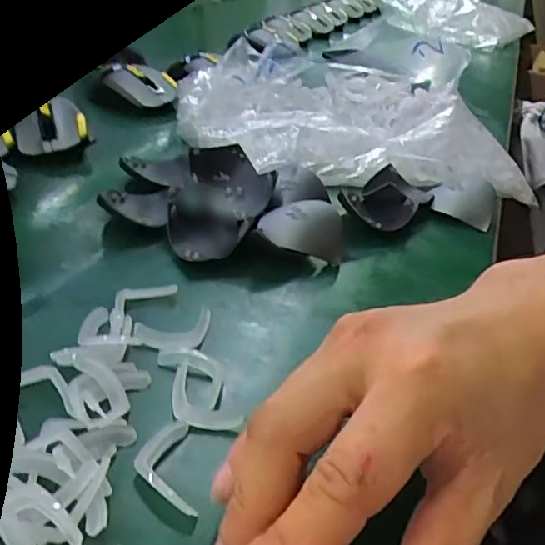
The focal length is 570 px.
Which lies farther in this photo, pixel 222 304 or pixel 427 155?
pixel 427 155

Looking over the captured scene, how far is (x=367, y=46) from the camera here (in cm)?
93.4

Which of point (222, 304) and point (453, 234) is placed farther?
point (453, 234)

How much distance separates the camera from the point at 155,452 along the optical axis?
25.1cm

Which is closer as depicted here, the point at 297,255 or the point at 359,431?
the point at 359,431

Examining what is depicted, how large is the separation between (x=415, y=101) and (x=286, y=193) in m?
0.288

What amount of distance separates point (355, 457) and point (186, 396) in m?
0.120

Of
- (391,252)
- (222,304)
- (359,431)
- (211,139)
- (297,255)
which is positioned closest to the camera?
(359,431)

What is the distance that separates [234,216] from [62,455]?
0.676 feet

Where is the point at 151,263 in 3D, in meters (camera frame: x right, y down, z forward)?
(-0.079, -0.006, 0.374)

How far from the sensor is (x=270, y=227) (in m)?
0.392

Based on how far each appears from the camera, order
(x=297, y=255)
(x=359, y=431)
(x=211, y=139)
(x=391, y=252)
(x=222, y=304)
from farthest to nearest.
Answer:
(x=211, y=139), (x=391, y=252), (x=297, y=255), (x=222, y=304), (x=359, y=431)

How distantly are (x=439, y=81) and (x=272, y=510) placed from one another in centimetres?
70.9

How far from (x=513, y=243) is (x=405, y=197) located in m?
0.465

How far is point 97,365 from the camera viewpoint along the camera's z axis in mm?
278

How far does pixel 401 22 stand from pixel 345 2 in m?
0.115

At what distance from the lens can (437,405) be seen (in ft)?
0.604

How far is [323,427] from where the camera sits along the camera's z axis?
0.194 m

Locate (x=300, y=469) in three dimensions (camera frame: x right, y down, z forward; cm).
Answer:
(0.9, 6.5, 18.9)

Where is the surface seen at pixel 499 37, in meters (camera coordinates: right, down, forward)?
(0.415, -0.430, 1.048)

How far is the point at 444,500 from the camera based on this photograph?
0.646ft

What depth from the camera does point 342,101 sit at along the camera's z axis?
0.663 metres

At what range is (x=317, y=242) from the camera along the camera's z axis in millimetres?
398
